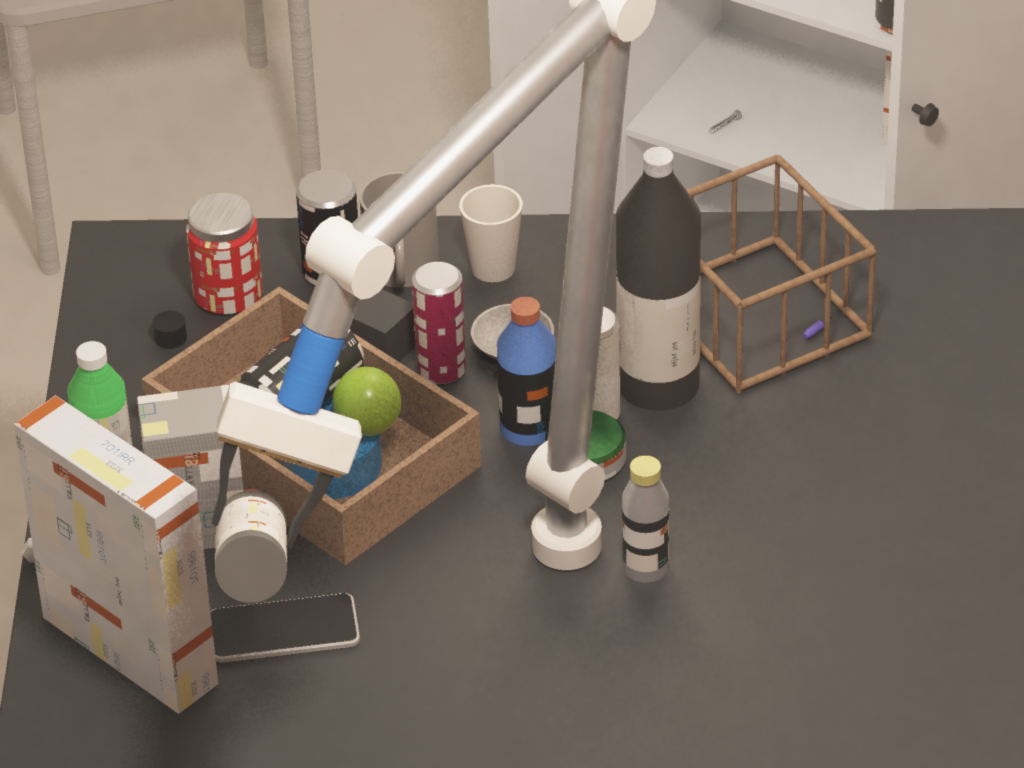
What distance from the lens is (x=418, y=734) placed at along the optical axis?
3758 millimetres

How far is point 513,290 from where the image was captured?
424.8 centimetres

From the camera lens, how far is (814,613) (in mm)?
3867

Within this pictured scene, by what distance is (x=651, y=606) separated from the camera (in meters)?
3.880

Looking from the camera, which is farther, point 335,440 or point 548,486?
point 548,486

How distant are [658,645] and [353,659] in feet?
0.998

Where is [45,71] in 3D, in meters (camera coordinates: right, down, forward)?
(-0.695, -0.465, 5.739)

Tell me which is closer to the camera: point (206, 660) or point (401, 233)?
point (401, 233)

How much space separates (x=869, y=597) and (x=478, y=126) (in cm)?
72.2

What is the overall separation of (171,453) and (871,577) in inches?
28.26

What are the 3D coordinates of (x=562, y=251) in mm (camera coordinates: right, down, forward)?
(56, -148, 4295)

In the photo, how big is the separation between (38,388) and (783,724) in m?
1.748

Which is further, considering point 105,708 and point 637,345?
point 637,345

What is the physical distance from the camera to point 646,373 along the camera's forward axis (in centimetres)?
406.3

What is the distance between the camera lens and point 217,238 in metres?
4.154

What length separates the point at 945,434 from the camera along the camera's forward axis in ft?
13.310

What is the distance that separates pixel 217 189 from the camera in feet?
18.115
